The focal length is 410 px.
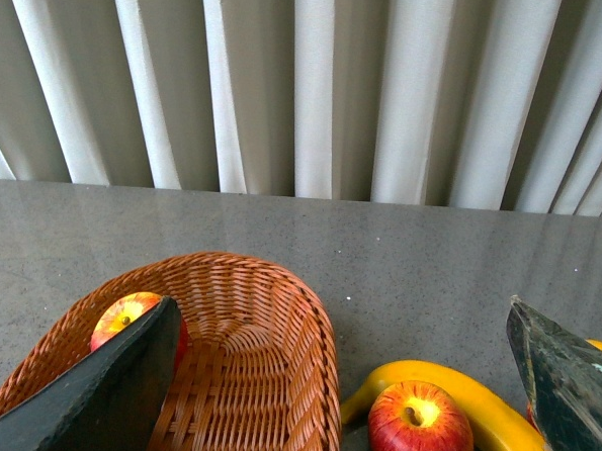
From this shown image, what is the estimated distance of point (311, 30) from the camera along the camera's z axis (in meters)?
0.530

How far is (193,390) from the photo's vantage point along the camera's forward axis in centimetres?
33.9

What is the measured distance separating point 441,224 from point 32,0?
65.8cm

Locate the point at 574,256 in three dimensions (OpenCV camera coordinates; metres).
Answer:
(0.373, 0.042, 0.543)

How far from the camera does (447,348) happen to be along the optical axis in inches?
16.02

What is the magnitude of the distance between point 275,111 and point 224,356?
40.1 centimetres

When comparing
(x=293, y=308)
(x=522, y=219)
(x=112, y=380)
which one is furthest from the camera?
(x=522, y=219)

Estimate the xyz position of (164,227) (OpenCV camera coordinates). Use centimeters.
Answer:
(-20.4, 0.2, 60.4)

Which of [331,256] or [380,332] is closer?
[380,332]

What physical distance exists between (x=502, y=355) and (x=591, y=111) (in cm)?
38.0

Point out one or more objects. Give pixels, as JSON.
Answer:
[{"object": "basket apple", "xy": [122, 318]}]

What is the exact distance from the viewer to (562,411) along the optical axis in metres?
0.080

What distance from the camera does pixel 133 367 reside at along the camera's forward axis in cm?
7.7

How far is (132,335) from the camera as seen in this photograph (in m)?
0.082

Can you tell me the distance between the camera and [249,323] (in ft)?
1.355

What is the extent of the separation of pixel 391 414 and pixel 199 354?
181 millimetres

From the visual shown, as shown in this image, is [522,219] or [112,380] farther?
[522,219]

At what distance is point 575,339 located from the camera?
3.24 inches
